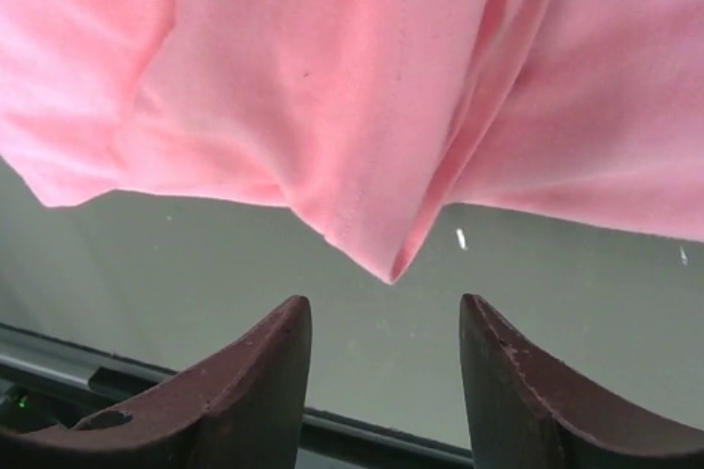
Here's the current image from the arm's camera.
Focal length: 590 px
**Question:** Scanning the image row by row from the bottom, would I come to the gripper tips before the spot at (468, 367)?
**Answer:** no

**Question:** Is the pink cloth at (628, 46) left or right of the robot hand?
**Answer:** right

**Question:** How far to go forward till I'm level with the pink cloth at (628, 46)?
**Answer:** 20 mm

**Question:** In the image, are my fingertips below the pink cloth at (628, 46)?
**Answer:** yes

